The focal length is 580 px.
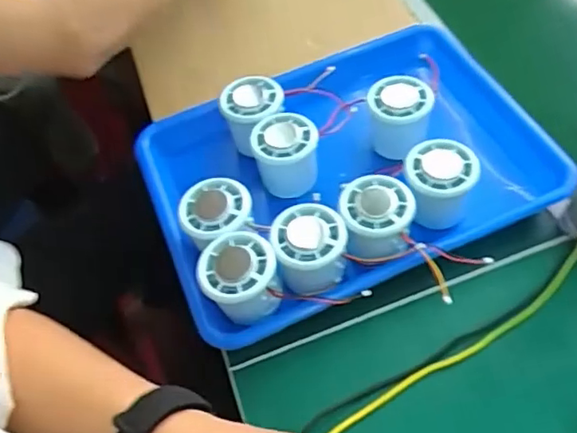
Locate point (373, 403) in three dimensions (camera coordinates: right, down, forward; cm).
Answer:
(6.1, 13.3, 41.3)

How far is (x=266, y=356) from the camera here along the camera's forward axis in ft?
1.457

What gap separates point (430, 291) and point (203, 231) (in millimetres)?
185

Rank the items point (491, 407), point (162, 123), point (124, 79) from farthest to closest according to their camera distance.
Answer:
point (124, 79) > point (162, 123) > point (491, 407)

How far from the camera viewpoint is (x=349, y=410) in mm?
412

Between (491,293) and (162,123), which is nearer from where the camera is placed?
(491,293)

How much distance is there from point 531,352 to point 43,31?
467 millimetres

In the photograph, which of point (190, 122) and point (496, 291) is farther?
point (190, 122)

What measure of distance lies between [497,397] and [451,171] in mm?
172

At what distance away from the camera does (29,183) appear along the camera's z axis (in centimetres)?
107.5

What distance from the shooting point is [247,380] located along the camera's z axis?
17.30 inches

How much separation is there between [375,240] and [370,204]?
0.092 feet

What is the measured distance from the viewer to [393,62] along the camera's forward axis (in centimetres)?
58.5

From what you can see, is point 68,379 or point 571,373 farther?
point 571,373

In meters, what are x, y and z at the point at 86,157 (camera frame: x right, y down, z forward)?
(-0.396, -0.116, 1.148)

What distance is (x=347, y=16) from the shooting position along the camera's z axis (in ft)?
2.368

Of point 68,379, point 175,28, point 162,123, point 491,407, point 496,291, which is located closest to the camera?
point 68,379

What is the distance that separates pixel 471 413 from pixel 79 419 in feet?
0.855

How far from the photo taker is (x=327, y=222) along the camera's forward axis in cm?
43.8

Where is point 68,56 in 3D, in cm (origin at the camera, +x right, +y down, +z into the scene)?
(-19.3, -14.1, 51.2)

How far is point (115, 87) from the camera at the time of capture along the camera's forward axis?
1.304 metres

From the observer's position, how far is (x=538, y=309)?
17.39 inches
